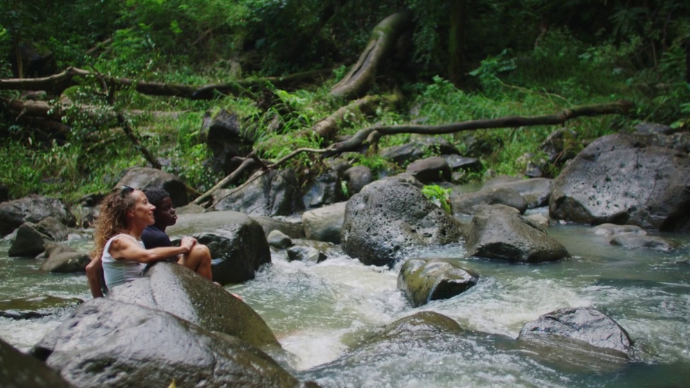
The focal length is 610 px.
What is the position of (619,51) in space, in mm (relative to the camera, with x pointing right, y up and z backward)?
(6702, 3492, -14774)

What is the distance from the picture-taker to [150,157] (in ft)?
36.0

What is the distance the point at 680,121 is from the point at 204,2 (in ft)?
42.2

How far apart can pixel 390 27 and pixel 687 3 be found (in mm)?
7503

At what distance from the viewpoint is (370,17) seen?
16731 millimetres

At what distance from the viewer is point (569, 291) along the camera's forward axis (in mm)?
5028

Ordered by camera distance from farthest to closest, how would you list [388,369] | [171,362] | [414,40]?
[414,40] → [388,369] → [171,362]

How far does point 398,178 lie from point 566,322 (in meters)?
4.48

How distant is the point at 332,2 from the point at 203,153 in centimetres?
715

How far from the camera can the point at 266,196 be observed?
9664mm

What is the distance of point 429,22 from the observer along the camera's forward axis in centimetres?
1509

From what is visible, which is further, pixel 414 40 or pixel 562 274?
pixel 414 40

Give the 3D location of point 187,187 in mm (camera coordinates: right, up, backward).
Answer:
(-2604, 101, -10047)

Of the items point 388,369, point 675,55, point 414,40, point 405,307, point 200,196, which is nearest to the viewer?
point 388,369

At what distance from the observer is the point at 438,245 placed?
22.5ft

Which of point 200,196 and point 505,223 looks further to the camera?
point 200,196

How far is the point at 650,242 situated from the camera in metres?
6.62

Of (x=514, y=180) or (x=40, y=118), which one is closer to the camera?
(x=514, y=180)

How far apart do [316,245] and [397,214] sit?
43.4 inches

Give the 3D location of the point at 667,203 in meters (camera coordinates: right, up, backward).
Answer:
(3.95, -0.11, -7.41)

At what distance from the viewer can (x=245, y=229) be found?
6.30 meters

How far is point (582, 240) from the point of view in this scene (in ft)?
23.4

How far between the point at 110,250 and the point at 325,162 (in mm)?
6415
